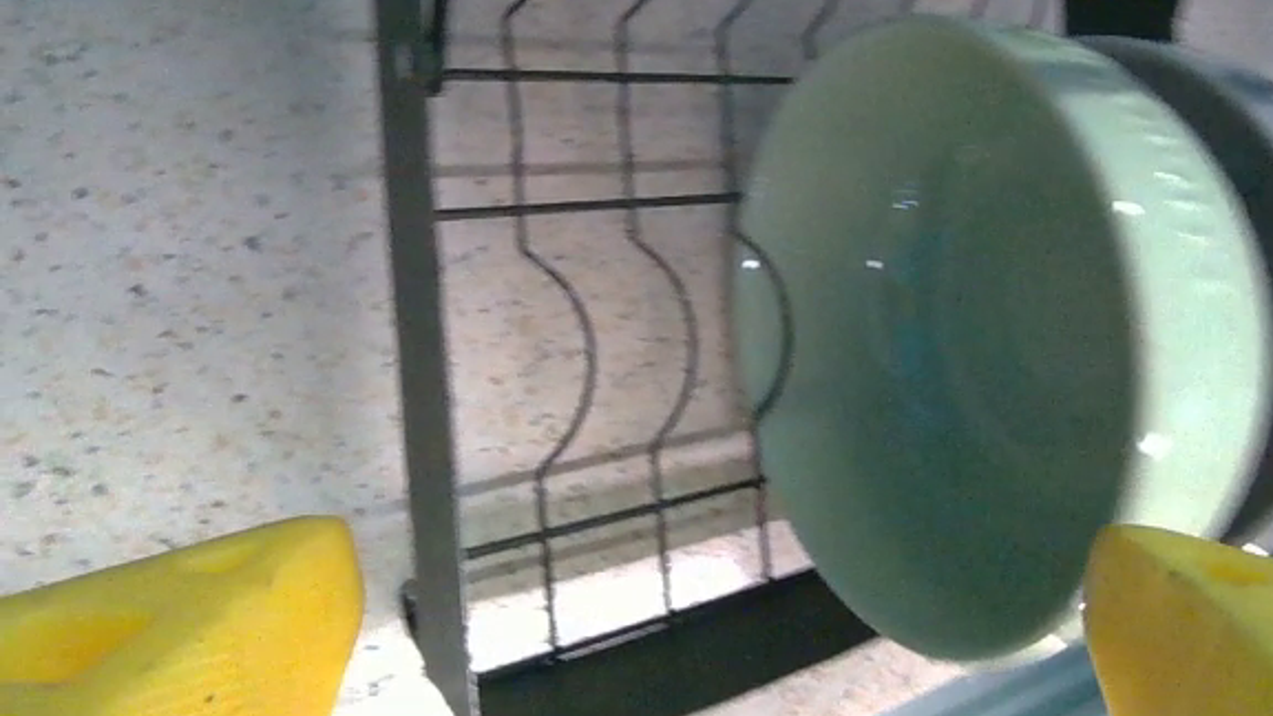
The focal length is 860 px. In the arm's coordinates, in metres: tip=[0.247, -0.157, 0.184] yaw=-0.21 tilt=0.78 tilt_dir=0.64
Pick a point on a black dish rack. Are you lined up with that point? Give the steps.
Black dish rack: at (553, 706)
Where the gripper would land if lowered vertically: (440, 446)
Gap right in the picture ≈ 0.030 m
Gap up in the picture ≈ -0.064 m
Picture right, in the arm's axes = (cos(yaw), sin(yaw)) = (cos(-0.21), sin(-0.21)) = (0.978, -0.208)
Picture up, in the arm's axes = (-sin(yaw), cos(yaw)) = (0.208, 0.978)
Move = gap right · picture right + gap up · picture up = 0.030 · (0.978, -0.208) + (-0.064) · (0.208, 0.978) = (0.016, -0.069) m
Goal = tip + move = (0.247, -0.157) + (0.016, -0.069) = (0.263, -0.226) m
Distance to move = √(0.016² + (-0.069)²) = 0.071 m
Lined up (within 0.02 m)? 0.071 ≥ 0.02, so no
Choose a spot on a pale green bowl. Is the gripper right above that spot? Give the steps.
Pale green bowl: at (1019, 337)
Where the gripper would land if lowered vertically: (440, 446)
Gap right in the picture ≈ 0.154 m
Gap up in the picture ≈ 0.024 m
Picture right, in the arm's axes = (cos(yaw), sin(yaw)) = (cos(-0.21), sin(-0.21)) = (0.978, -0.208)
Picture up, in the arm's axes = (-sin(yaw), cos(yaw)) = (0.208, 0.978)
Move = gap right · picture right + gap up · picture up = 0.154 · (0.978, -0.208) + 0.024 · (0.208, 0.978) = (0.156, -0.009) m
Goal = tip + move = (0.247, -0.157) + (0.156, -0.009) = (0.403, -0.166) m
Distance to move = √(0.156² + (-0.009)²) = 0.156 m
Lined up (within 0.02 m)? 0.156 ≥ 0.02, so no
